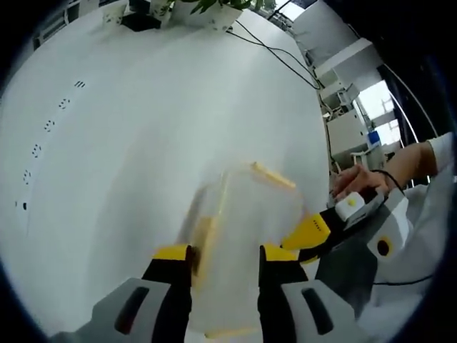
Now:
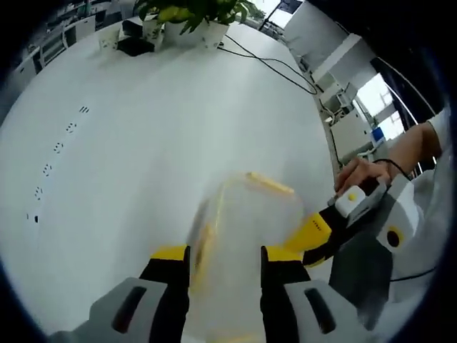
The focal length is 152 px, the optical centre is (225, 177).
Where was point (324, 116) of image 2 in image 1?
[323, 112]
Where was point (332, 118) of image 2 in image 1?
[330, 115]
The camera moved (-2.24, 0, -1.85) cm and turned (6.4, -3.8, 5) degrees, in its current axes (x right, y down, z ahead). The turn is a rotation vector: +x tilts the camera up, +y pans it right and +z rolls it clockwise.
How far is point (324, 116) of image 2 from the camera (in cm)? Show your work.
Same point in image 1: (323, 112)
Lens distortion: too large to triangulate
Depth ≈ 248.1 cm
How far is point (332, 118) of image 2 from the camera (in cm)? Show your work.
Same point in image 1: (330, 115)
Lens distortion: too large to triangulate
Depth ≈ 238.5 cm
